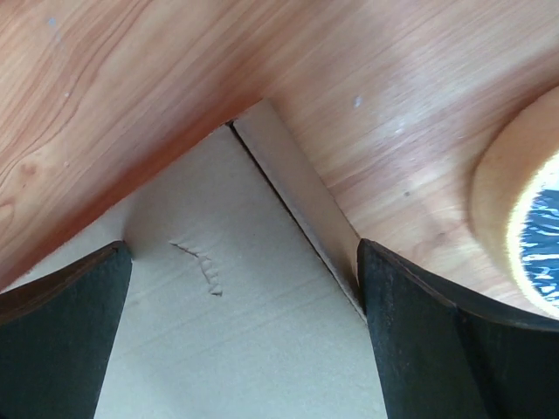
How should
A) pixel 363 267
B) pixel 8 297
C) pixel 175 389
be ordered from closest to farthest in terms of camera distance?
pixel 8 297 < pixel 363 267 < pixel 175 389

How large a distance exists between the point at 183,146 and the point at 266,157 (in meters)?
0.076

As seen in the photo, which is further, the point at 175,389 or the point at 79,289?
the point at 175,389

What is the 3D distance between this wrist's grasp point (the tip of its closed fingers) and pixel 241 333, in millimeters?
36

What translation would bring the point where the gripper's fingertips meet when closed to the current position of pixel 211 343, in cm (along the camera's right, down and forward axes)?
(-0.8, 4.0, 1.0)

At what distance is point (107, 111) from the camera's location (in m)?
0.184

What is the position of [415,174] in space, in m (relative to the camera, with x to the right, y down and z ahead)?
(0.066, -0.018, 0.192)

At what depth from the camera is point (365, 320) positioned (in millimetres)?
147

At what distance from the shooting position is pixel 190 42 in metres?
0.169

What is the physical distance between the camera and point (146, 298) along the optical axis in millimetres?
154

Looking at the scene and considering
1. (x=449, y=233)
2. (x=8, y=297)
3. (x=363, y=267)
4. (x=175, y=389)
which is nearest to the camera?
(x=8, y=297)

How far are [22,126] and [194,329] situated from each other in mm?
146

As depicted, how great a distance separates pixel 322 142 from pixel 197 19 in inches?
3.20

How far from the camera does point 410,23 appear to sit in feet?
0.535

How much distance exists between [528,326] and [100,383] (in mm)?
119

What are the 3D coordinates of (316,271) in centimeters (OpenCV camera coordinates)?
(1.3, 2.3, 14.2)

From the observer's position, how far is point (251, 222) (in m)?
0.138

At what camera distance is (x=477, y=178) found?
18.8 centimetres

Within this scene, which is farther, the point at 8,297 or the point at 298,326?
the point at 298,326

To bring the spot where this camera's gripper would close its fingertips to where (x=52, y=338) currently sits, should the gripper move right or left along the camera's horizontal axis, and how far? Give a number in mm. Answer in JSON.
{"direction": "left", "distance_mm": 35}

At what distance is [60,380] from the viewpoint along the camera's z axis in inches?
3.60

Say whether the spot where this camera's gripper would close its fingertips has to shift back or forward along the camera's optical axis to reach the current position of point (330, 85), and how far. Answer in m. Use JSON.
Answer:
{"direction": "forward", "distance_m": 0.028}

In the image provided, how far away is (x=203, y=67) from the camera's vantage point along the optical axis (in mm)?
174

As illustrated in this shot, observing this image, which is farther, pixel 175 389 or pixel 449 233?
pixel 449 233

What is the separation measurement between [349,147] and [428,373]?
117mm

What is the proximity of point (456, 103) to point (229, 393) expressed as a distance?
166 millimetres

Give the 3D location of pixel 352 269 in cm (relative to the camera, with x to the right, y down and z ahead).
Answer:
(2.9, 2.4, 15.3)
